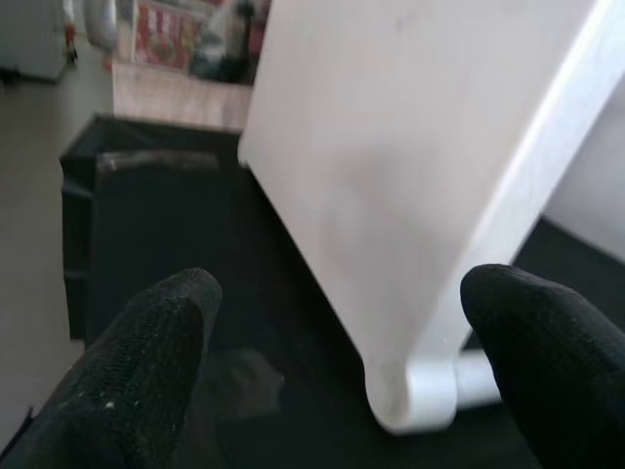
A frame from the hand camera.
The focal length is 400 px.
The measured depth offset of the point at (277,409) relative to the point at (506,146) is 6.8 cm.
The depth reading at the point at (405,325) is 25.4 cm.
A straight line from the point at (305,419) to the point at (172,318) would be 21.8 cm long.
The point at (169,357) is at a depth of 7.1 cm.
